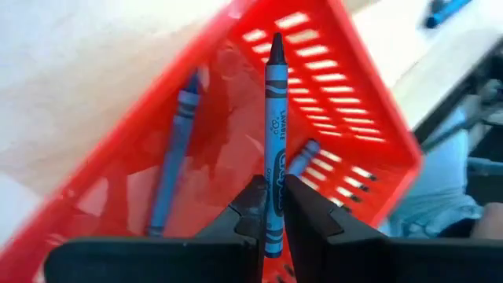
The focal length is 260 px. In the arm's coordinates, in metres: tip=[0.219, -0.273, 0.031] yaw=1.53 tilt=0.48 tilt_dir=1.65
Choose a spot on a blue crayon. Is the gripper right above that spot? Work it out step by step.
Blue crayon: at (274, 141)
Going straight down, the gripper lands at: (240, 160)
Offset right in the image ≈ -0.007 m, ignoring height (the point only appears right of the landing spot because of the viewpoint)
Offset up in the image ≈ 0.024 m
Image right, in the arm's axes = (cos(yaw), sin(yaw)) = (cos(1.53), sin(1.53)) = (0.041, 0.999)
Image up, in the arm's axes = (-sin(yaw), cos(yaw)) = (-0.999, 0.041)
Move = offset right × image right + offset up × image up = -0.007 × (0.041, 0.999) + 0.024 × (-0.999, 0.041) = (-0.024, -0.006) m
New position = tip + move = (0.219, -0.273) + (-0.024, -0.006) = (0.195, -0.279) m
Distance to move = √((-0.024)² + (-0.006)²) = 0.025 m
Lined up (within 0.02 m)? 0.025 ≥ 0.02, so no
